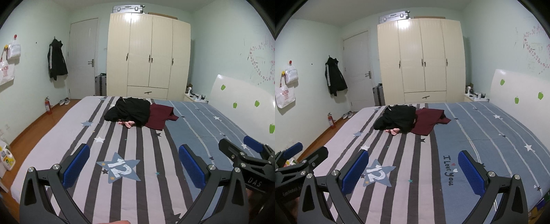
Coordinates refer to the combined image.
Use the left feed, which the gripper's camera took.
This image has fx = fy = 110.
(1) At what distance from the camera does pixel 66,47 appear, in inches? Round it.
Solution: 75 inches
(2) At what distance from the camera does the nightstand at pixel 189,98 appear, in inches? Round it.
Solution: 67 inches
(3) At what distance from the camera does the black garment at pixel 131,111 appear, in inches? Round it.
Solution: 31 inches
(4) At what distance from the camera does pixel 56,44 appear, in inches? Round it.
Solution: 57 inches
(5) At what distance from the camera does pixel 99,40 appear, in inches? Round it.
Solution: 76 inches
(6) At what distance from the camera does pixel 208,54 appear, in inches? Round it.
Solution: 57 inches
